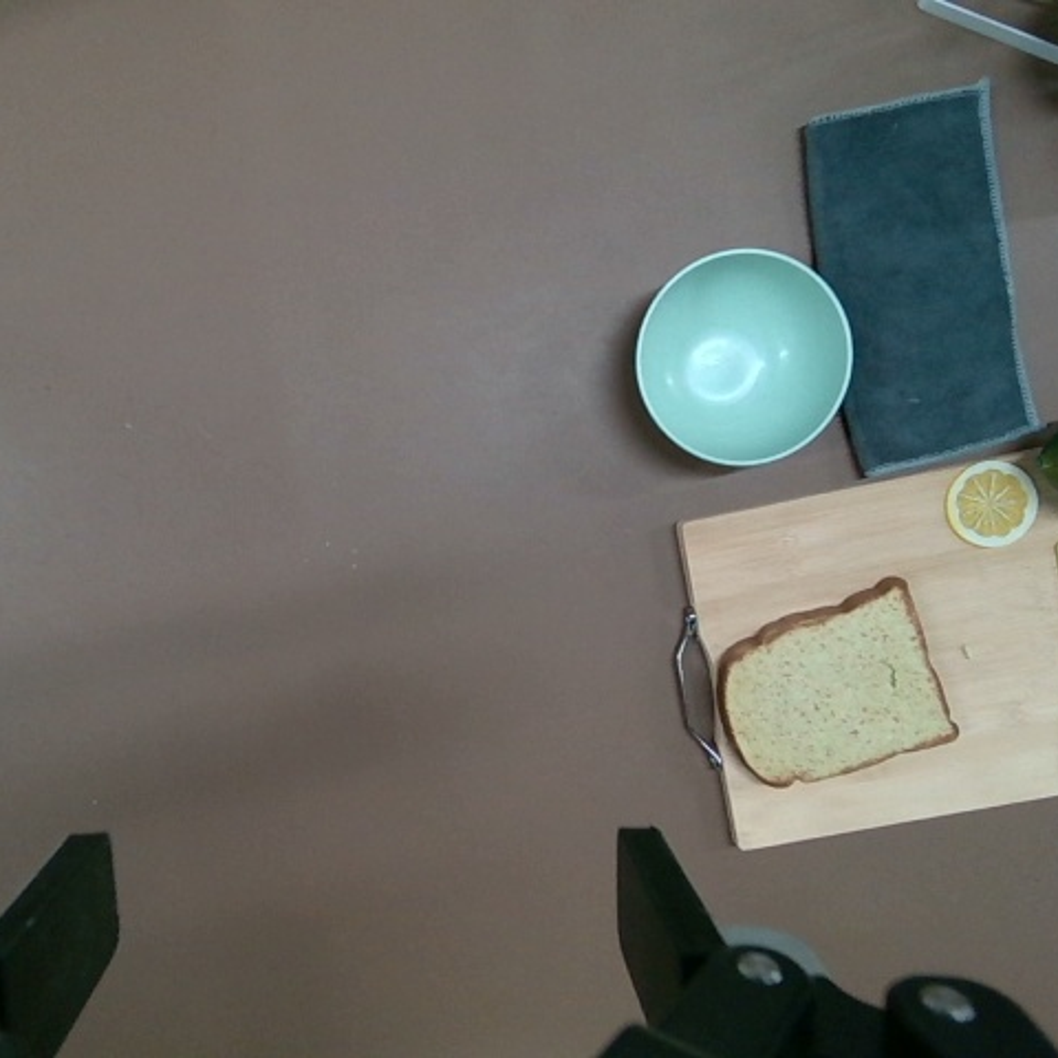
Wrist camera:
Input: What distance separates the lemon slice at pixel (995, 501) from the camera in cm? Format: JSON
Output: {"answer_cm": 56.6}
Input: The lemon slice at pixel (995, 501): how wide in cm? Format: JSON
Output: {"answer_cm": 5.9}
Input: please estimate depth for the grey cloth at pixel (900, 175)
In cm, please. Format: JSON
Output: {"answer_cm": 56.1}
